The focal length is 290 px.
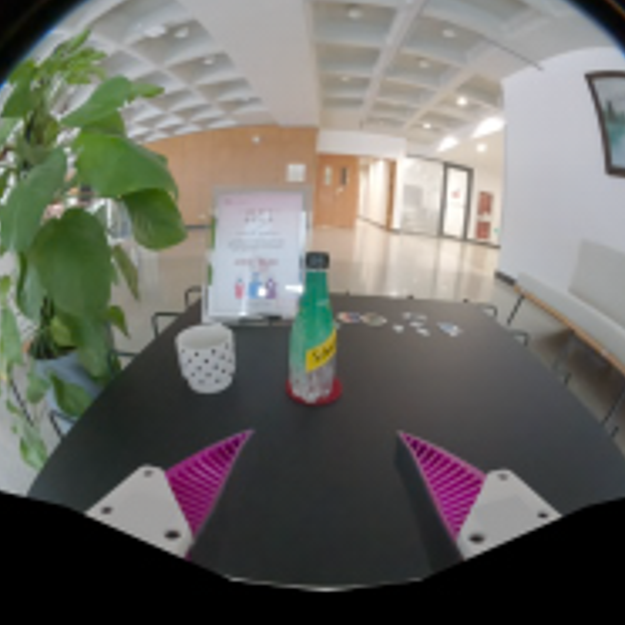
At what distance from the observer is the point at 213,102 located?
4427 millimetres

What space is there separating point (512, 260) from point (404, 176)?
4.275 meters

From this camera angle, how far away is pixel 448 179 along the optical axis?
582.0 cm

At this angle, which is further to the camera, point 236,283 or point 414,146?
point 414,146

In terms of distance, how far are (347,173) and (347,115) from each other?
57.15 inches

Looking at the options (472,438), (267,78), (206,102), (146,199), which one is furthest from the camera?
(206,102)

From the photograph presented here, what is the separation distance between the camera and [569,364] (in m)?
1.267

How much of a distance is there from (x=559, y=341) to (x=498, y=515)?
2353 mm

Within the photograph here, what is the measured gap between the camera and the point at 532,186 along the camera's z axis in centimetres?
224.4

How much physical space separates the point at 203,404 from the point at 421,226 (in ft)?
22.570

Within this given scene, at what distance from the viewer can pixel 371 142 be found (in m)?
6.186

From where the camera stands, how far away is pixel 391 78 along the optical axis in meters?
3.459

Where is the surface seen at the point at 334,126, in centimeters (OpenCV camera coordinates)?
(47.0, -452.2, 605.7)

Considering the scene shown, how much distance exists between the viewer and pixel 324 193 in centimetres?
660.2

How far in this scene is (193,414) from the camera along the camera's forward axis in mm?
369

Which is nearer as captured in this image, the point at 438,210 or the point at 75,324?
the point at 75,324

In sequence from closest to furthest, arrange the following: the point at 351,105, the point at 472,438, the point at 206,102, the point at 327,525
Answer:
the point at 327,525 → the point at 472,438 → the point at 206,102 → the point at 351,105

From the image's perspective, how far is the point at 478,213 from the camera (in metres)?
5.621

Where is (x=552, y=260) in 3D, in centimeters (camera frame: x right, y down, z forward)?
(223.4, -52.3, 202.2)

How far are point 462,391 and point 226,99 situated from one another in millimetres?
6296

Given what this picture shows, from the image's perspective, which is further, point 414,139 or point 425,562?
point 414,139

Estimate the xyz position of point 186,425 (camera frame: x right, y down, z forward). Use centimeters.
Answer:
(-17.1, 14.9, 34.9)

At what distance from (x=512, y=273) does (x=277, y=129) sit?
6.080 meters
